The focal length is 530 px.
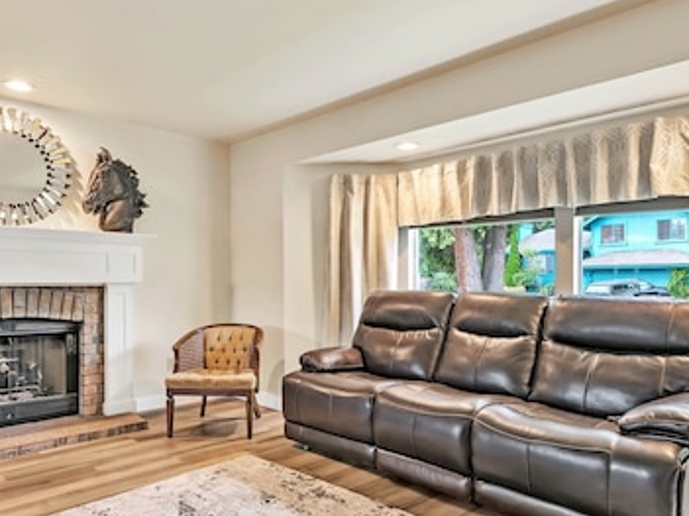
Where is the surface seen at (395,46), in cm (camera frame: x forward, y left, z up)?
(304, -27, 114)

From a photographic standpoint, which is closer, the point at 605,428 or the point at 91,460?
the point at 605,428

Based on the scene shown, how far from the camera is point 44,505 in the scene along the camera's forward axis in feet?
8.15

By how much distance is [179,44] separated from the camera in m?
2.96

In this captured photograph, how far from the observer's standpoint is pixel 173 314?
183 inches

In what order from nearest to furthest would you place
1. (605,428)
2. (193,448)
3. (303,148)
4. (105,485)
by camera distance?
(605,428) → (105,485) → (193,448) → (303,148)

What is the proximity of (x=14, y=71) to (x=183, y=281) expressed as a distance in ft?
6.75

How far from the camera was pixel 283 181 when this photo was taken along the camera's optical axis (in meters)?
4.56

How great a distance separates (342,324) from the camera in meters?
4.39

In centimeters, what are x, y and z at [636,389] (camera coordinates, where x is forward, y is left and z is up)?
(258, -141, -65)

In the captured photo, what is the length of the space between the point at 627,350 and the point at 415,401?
112 centimetres

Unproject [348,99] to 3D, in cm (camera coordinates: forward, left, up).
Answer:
(392, -2, 111)

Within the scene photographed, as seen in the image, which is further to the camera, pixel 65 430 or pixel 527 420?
pixel 65 430

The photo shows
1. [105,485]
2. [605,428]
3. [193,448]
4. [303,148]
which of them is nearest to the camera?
[605,428]

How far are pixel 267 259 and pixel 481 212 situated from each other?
1.91 m

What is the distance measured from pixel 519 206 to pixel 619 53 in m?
1.16

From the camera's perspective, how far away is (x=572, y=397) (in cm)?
275

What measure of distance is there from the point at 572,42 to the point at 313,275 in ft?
8.50

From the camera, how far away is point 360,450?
119 inches

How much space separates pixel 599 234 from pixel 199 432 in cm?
308

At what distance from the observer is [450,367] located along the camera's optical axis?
329 centimetres

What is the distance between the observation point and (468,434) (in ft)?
8.26

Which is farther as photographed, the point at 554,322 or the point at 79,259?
the point at 79,259
